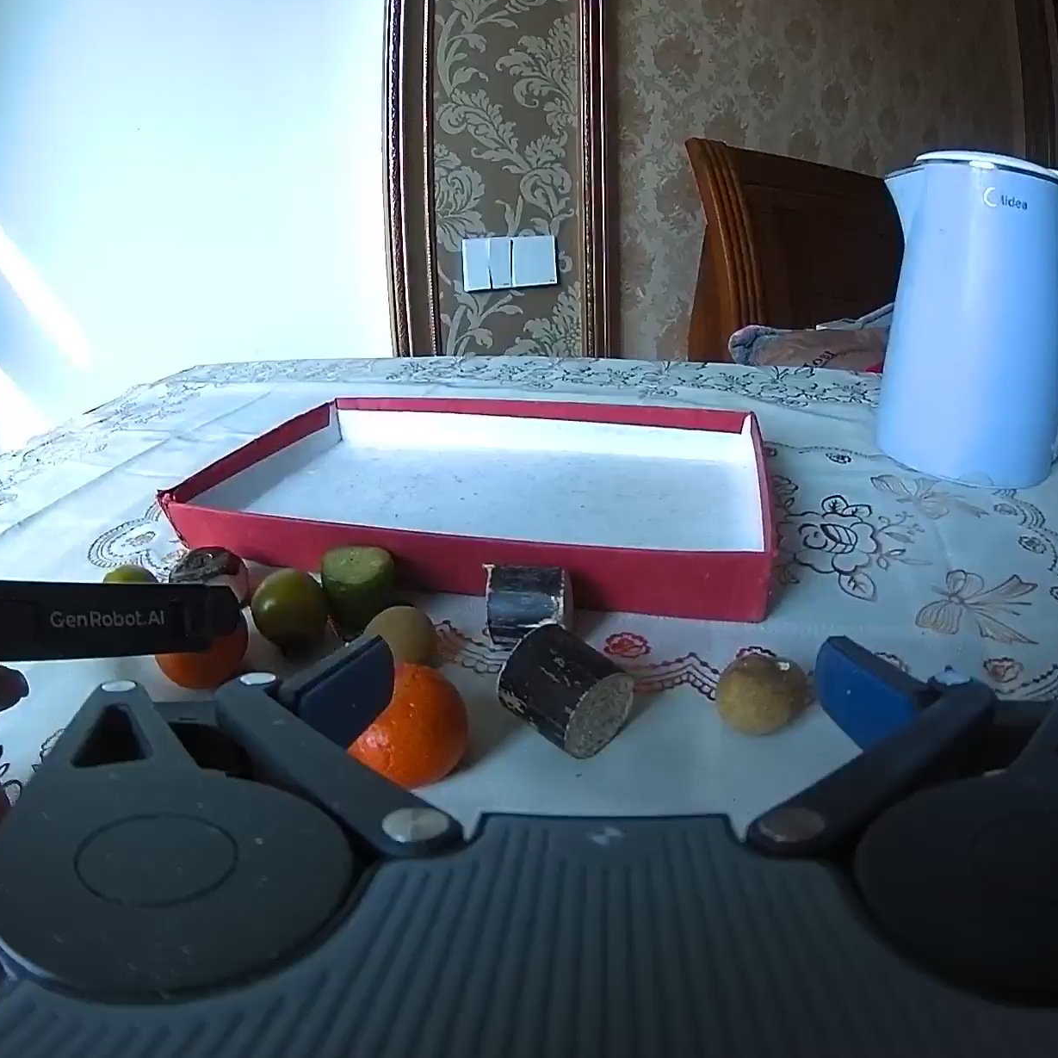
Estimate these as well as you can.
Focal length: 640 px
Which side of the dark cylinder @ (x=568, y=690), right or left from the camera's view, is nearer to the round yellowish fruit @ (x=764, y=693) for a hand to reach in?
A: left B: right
B
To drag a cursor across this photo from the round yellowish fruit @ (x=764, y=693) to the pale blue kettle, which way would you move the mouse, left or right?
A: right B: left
A
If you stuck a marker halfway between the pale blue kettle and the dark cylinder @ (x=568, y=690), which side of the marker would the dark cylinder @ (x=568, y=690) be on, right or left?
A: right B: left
B
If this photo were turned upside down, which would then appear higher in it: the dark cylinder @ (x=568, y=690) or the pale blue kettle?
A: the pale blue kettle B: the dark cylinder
B
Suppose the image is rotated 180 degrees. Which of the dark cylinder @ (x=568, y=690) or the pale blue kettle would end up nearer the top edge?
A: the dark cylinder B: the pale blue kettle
A
